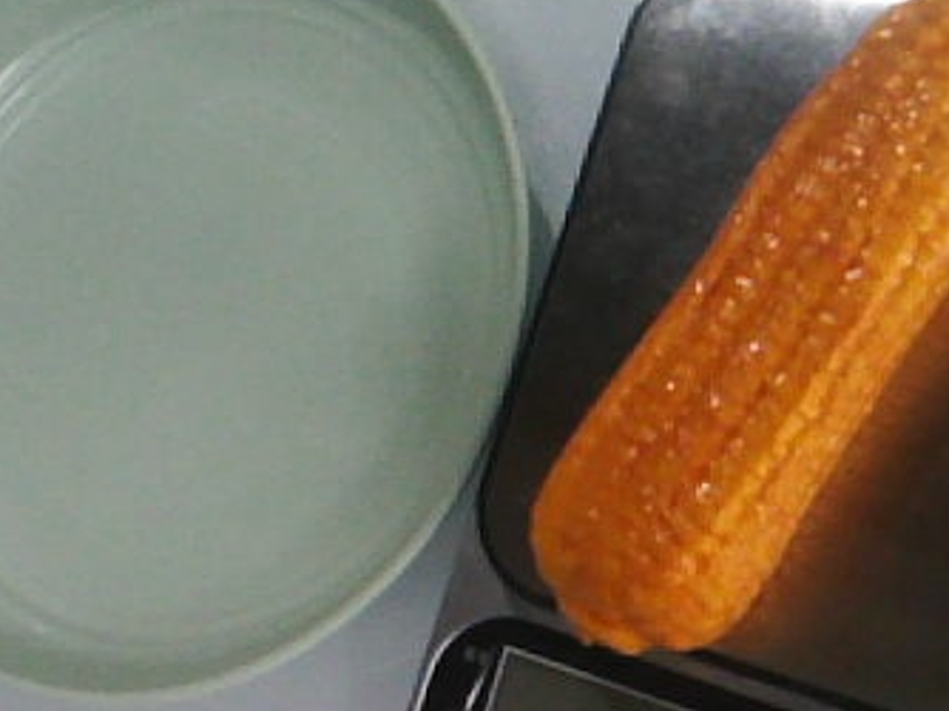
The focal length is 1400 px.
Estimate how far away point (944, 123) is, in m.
0.241
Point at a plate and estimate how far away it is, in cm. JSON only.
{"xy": [163, 325], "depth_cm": 36.0}
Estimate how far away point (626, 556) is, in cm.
24.3
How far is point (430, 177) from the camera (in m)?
0.339
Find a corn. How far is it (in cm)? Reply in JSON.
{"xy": [680, 487], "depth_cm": 24.2}
